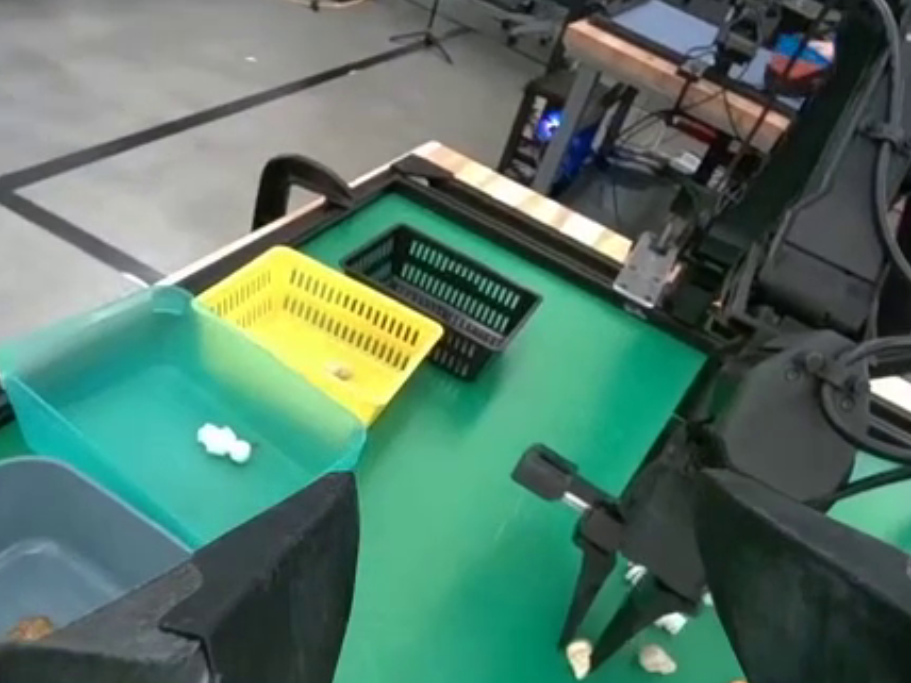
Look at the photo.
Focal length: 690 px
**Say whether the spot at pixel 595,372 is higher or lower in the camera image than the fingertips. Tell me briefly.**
The spot at pixel 595,372 is higher in the camera image.

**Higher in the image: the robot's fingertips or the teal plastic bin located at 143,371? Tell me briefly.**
The teal plastic bin located at 143,371 is higher in the image.

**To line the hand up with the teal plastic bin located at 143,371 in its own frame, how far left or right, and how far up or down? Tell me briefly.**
The gripper should go 23.9 centimeters left and 10.2 centimeters down.

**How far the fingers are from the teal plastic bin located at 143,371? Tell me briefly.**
The teal plastic bin located at 143,371 is 44.8 centimeters away.

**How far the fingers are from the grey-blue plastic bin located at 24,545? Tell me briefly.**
The grey-blue plastic bin located at 24,545 is 35.9 centimeters away.

